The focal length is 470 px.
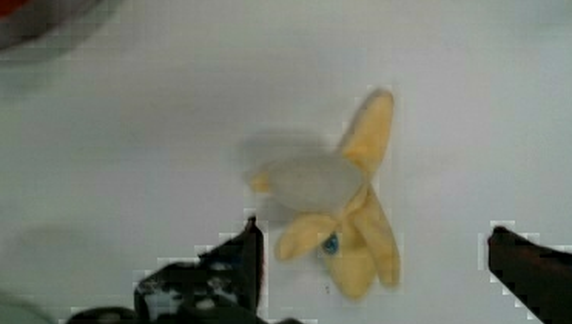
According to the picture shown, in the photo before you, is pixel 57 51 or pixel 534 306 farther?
pixel 57 51

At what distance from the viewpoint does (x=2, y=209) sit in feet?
1.008

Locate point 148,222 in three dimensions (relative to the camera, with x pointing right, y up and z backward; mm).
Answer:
(-88, -39, -303)

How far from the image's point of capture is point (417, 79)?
312 millimetres

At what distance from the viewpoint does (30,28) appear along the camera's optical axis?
0.302 metres

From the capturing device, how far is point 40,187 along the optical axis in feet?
1.006

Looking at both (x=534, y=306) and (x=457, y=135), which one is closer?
(x=534, y=306)

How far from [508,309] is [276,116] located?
18.7 cm

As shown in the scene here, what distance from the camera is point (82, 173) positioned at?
0.306m

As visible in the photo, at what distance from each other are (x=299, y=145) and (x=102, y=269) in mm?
148

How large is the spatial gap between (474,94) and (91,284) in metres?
0.274

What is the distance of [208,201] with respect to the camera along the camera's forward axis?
1.001 ft

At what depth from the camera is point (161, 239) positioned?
0.994 feet

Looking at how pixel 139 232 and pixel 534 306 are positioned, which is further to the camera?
pixel 139 232

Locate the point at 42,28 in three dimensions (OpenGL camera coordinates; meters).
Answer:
(-0.156, 0.085, -0.303)

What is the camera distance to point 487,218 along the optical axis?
0.303m

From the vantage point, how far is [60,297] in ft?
0.995

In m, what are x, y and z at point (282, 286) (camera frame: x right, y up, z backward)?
(-0.002, -0.079, -0.302)

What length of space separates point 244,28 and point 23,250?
0.661 feet

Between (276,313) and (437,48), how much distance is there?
0.200m

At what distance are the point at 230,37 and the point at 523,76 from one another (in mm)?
191
